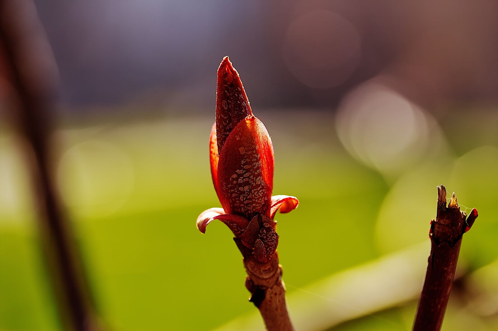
Would you mind estimating how wide the red leaf sheath at pixel (246, 170) is in inches? Leave out the unit.
0.3
Along the viewing direction, how far away is the red leaf sheath at pixel (246, 170) in inches? Leave out the unit.
2.8
Guess how far the splintered wood tip at pixel (450, 219) is from the lens. (in inches) Leave out the unit.
2.8
